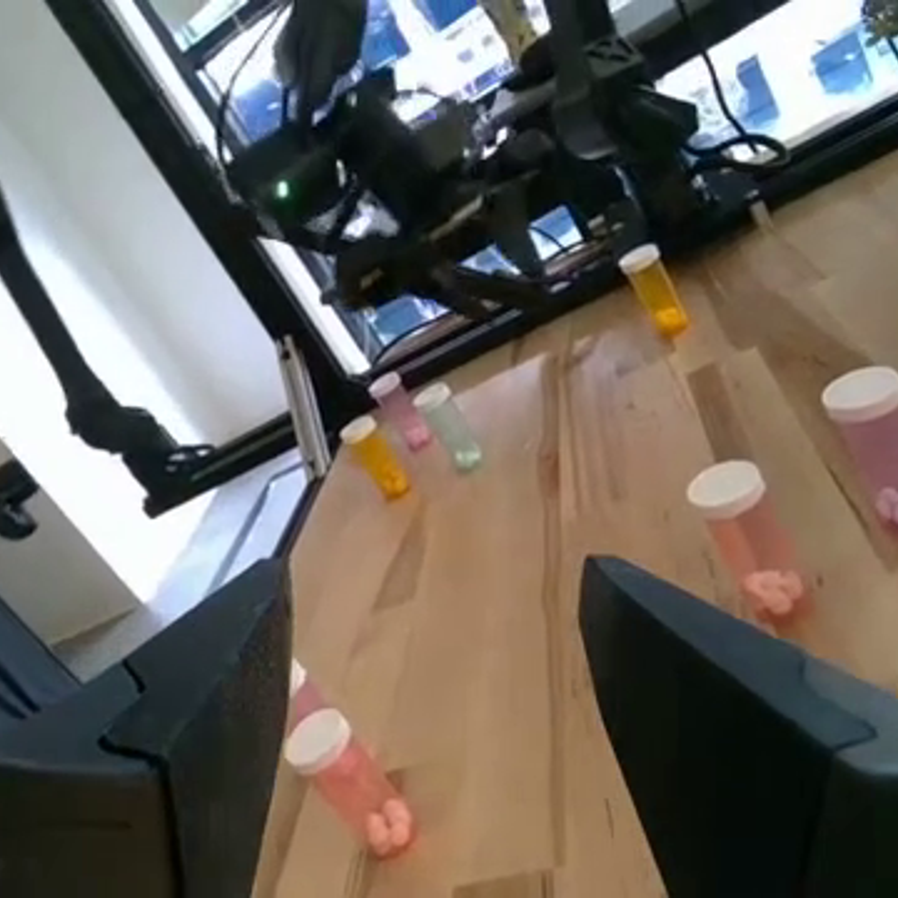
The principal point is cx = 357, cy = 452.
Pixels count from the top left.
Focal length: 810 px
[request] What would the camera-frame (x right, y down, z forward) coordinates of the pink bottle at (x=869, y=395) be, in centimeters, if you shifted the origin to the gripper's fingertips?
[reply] (17.2, -3.9, 18.7)
